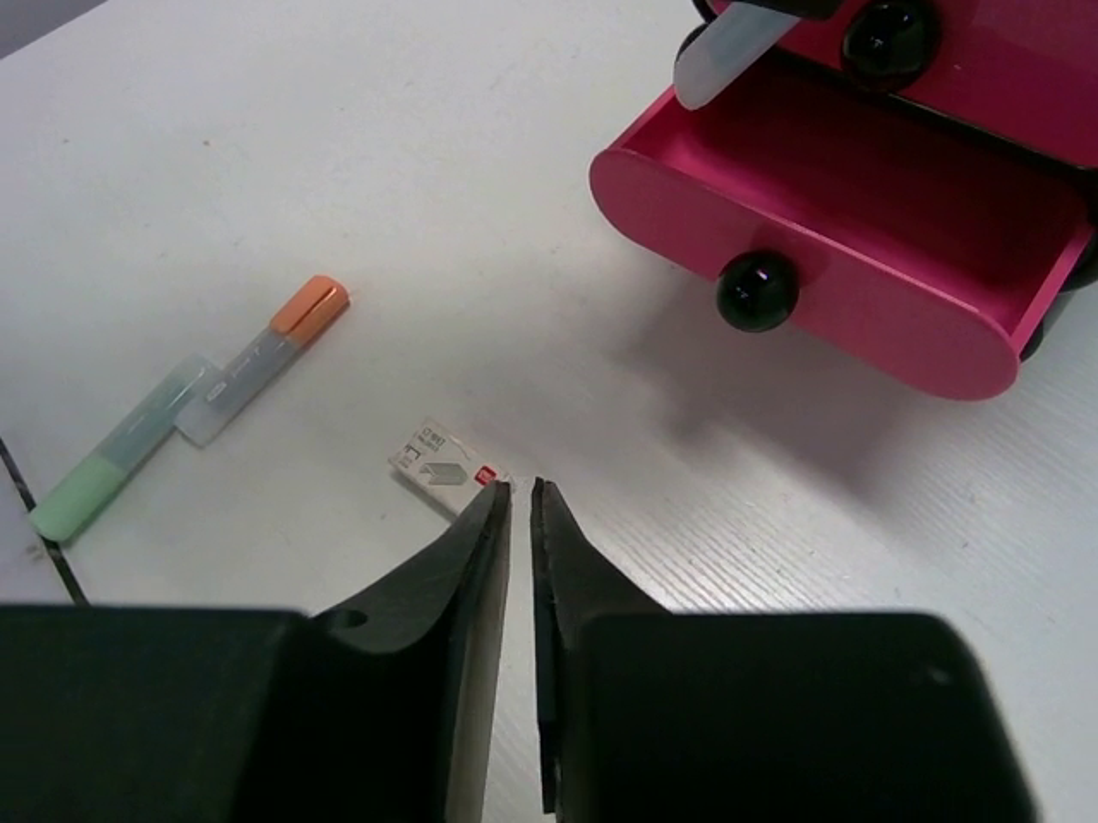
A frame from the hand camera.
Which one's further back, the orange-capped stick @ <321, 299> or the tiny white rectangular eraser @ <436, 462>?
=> the orange-capped stick
